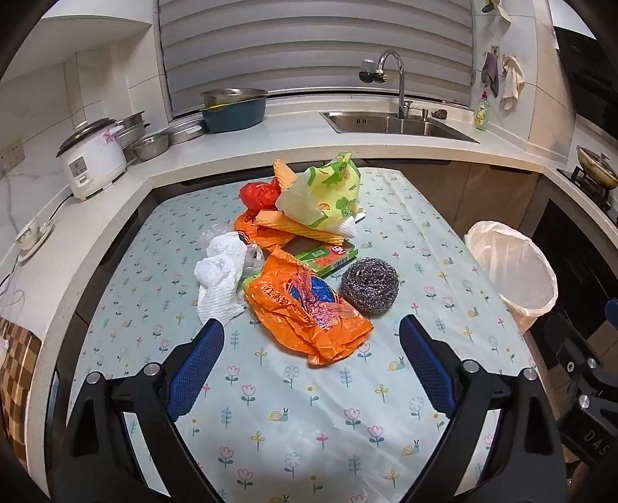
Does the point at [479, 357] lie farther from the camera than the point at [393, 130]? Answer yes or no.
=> no
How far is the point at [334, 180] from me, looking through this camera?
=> Maybe 340 millimetres.
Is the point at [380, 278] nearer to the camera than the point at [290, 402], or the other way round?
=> It looks like the point at [290, 402] is nearer.
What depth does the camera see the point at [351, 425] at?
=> The depth is 183 millimetres.
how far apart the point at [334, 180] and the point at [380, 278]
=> Close to 159 millimetres.
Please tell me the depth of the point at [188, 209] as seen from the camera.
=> Maybe 518 millimetres.
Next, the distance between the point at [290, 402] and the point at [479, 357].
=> It comes to 223 millimetres.
